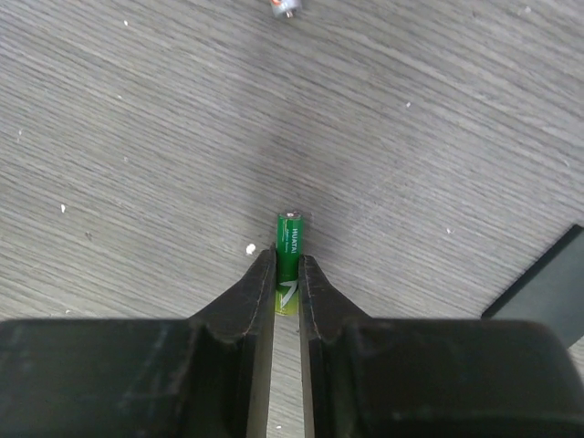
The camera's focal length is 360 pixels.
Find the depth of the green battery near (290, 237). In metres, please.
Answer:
0.139 m
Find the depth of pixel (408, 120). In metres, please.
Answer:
0.133 m
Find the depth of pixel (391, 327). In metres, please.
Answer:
0.034 m
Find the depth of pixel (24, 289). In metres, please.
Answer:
0.160 m
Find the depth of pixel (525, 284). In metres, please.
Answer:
0.146 m
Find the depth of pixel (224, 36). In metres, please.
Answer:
0.127 m
